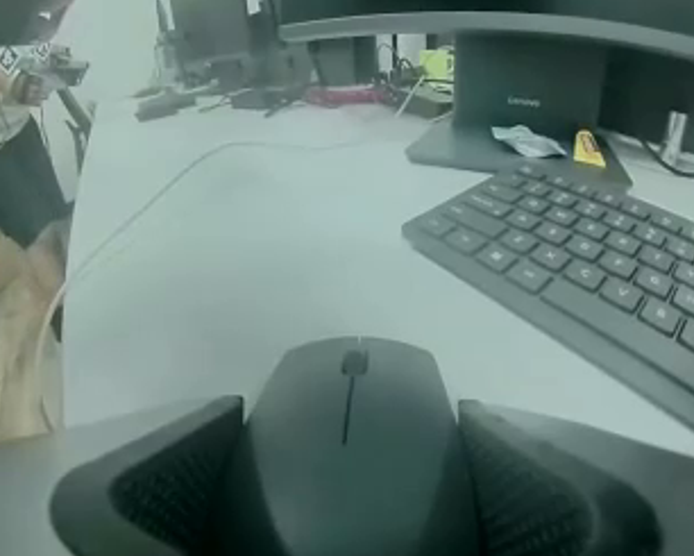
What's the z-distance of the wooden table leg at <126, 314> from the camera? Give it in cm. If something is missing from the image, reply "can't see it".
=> can't see it
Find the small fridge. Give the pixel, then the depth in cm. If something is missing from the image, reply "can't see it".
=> can't see it
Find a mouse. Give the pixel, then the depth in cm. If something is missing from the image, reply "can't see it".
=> <345, 525>, 6.7 centimetres
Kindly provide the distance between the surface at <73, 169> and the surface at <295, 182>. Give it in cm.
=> 231.0 centimetres
